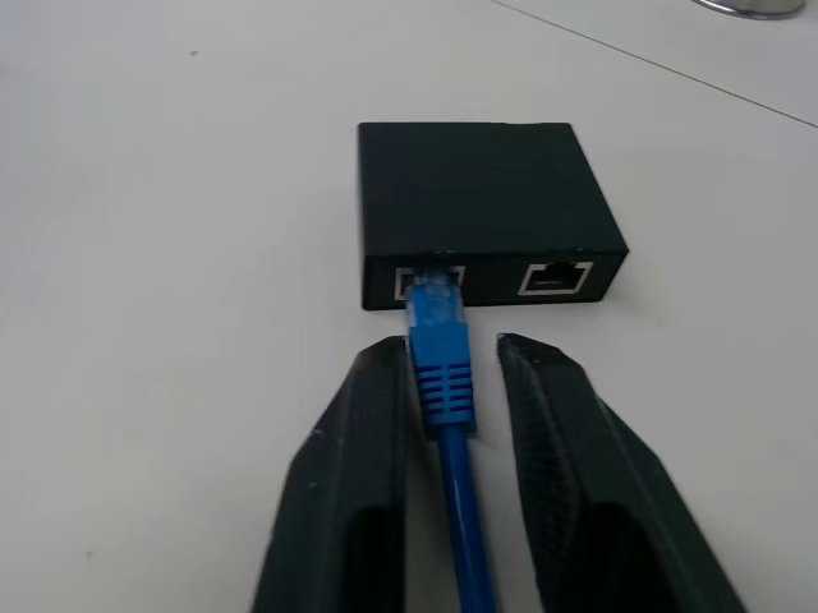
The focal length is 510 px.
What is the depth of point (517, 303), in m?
0.121
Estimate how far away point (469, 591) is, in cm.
8.0
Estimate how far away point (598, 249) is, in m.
0.110
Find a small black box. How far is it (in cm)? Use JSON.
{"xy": [499, 204], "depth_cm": 11.6}
